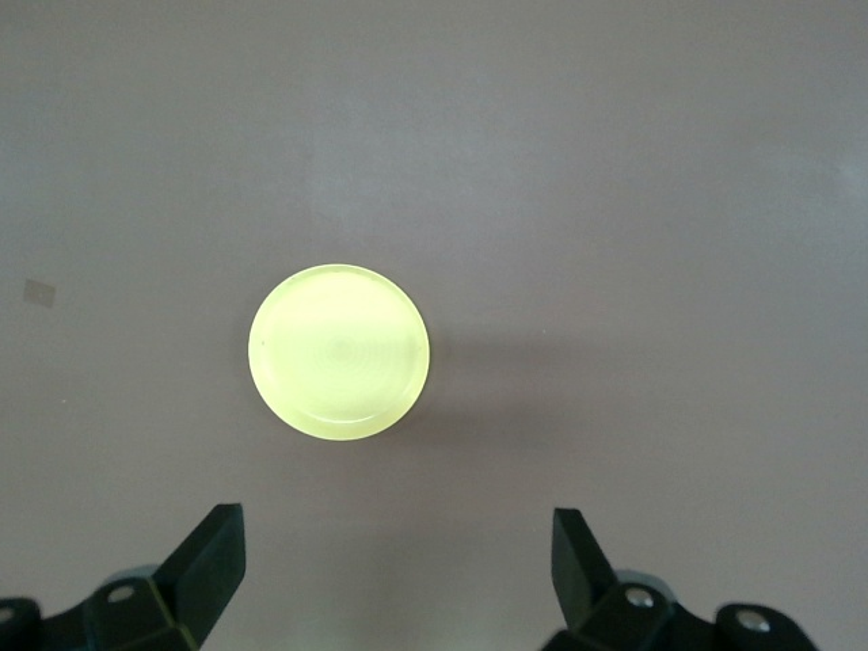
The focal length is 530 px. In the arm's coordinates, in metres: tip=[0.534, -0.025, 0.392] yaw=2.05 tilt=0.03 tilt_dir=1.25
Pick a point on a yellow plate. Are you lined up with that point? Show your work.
Yellow plate: at (339, 353)
Where the gripper would land: (416, 334)
Gap right in the picture ≈ -0.081 m
Gap up in the picture ≈ -0.019 m
Picture right, in the arm's axes = (cos(yaw), sin(yaw)) = (cos(2.05), sin(2.05)) = (-0.461, 0.887)
Picture up, in the arm's axes = (-sin(yaw), cos(yaw)) = (-0.887, -0.461)
Move = gap right × picture right + gap up × picture up = -0.081 × (-0.461, 0.887) + (-0.019) × (-0.887, -0.461) = (0.054, -0.063) m
Goal = tip + move = (0.534, -0.025) + (0.054, -0.063) = (0.588, -0.088) m
Length of the move = √(0.054² + (-0.063)²) = 0.083 m
Lined up (within 0.02 m)? 0.083 ≥ 0.02, so no
